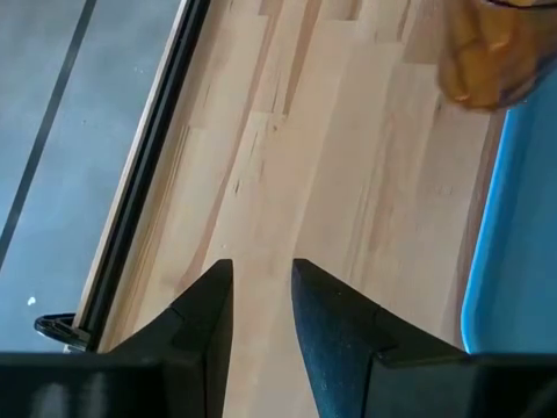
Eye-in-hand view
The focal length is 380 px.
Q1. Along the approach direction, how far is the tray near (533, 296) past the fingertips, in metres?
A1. 0.151 m

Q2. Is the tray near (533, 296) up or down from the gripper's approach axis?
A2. down

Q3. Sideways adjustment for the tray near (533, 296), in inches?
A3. 8.7 in to the right

